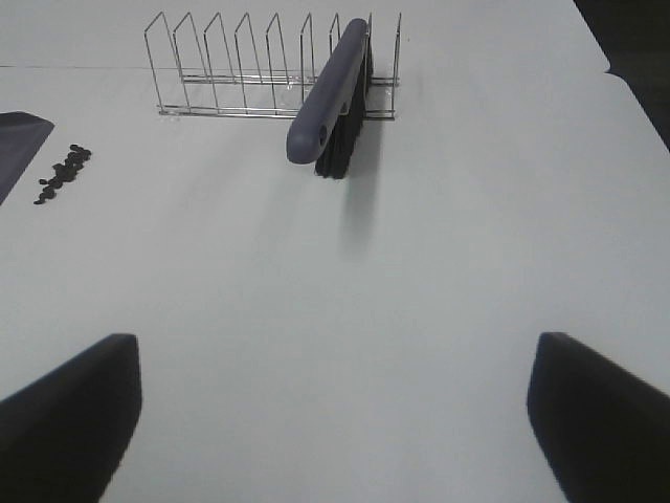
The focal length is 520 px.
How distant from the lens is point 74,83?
28.60 inches

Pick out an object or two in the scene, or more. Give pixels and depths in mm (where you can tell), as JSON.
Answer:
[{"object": "beans", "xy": [63, 172], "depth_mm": 581}, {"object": "wire rack", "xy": [241, 63]}]

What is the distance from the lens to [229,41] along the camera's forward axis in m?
0.813

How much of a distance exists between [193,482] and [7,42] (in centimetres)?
78.4

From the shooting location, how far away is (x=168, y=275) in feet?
1.547

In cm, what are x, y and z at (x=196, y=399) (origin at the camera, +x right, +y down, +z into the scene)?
(-10.1, 12.1, 38.2)

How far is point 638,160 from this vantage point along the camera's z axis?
0.577 m

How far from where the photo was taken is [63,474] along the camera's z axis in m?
0.088

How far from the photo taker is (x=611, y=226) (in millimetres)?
502

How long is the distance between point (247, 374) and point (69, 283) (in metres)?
0.193

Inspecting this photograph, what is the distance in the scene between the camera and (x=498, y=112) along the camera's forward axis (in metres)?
0.656

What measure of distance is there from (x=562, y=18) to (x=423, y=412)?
728mm

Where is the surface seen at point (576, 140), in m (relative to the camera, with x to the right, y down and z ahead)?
(0.278, -0.106, 0.608)

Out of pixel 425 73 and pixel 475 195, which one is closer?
pixel 475 195

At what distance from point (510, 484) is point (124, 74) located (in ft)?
2.264

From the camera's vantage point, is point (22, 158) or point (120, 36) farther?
point (120, 36)

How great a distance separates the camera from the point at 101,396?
3.95 inches

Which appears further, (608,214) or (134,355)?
(608,214)
